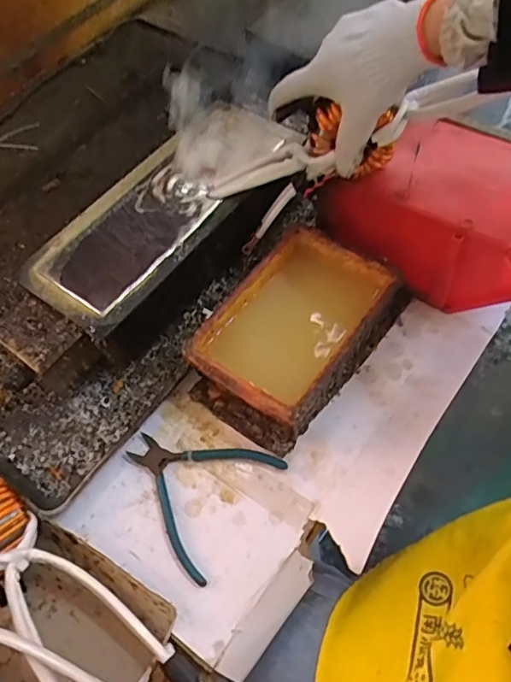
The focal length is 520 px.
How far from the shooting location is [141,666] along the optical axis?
1.447 feet

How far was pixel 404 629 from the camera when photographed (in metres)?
0.458

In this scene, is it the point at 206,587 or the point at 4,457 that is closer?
the point at 206,587

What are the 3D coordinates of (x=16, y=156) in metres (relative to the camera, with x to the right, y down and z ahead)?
(-0.363, -0.280, 0.795)

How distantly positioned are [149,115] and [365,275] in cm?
45.3

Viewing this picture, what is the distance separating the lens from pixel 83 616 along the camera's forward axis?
0.466m

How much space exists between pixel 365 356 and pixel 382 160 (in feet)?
0.642

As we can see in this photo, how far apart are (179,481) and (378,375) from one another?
22.8cm

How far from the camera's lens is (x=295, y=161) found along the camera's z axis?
521 mm

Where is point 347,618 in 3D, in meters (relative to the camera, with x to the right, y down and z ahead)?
(0.084, 0.254, 0.478)

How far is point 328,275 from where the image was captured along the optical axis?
1.926 feet

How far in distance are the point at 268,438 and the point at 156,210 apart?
0.896 feet

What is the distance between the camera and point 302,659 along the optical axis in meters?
0.464

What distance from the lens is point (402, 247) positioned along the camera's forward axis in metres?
0.540

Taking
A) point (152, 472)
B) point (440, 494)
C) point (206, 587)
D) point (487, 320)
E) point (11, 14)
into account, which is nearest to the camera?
point (206, 587)

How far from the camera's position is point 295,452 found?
0.500 meters

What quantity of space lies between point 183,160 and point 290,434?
13.06 inches

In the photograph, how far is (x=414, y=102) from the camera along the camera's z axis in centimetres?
48.3

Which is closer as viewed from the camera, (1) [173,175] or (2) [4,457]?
(2) [4,457]

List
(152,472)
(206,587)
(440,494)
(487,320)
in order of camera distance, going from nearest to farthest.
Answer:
1. (206,587)
2. (152,472)
3. (487,320)
4. (440,494)

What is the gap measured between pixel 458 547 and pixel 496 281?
0.254 m

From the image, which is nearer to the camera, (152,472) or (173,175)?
(152,472)

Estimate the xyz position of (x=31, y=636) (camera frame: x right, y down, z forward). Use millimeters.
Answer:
(-170, 224, 396)
